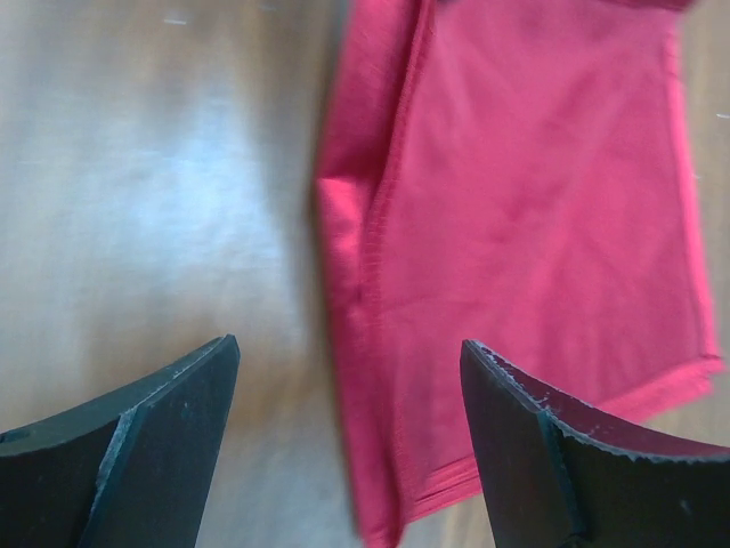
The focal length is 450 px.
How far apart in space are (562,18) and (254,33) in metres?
0.17

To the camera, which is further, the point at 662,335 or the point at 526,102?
the point at 662,335

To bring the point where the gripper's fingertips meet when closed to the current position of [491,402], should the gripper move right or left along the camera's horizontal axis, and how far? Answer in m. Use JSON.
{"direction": "right", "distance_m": 0.039}

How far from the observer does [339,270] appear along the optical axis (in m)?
0.18

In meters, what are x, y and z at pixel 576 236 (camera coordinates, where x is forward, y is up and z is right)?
(0.231, 0.021, 0.107)

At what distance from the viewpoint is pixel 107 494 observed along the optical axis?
75 mm

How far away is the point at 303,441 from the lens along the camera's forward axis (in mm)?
175

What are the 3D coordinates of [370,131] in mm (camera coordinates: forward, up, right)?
(188, 62, -1)

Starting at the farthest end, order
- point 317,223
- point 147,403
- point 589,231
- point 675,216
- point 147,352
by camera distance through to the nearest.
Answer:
point 675,216, point 589,231, point 317,223, point 147,352, point 147,403

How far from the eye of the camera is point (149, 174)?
157 millimetres

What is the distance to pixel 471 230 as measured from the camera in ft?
0.68

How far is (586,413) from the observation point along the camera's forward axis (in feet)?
0.29

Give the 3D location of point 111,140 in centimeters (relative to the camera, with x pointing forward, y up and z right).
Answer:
(15.3, 4.7, -9.1)

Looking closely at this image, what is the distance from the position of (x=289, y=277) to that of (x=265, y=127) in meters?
0.06

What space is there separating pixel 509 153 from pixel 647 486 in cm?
18.9

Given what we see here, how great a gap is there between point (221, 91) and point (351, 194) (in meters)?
0.06

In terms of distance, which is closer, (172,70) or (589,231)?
(172,70)

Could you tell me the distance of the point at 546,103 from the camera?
0.23 metres

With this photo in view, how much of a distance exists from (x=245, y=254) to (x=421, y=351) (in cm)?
8.5

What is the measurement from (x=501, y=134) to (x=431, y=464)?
0.515 ft

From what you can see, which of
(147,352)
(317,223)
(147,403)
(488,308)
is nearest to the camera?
(147,403)

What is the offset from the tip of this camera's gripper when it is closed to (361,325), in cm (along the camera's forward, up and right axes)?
(3.6, 0.5, 0.3)

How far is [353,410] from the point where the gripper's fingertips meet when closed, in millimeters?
44

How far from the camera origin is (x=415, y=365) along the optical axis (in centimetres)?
19.3

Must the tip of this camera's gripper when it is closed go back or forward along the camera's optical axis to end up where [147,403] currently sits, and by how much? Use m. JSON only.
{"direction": "back", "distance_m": 0.058}

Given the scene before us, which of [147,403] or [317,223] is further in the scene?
[317,223]

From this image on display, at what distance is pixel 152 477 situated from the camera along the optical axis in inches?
3.55
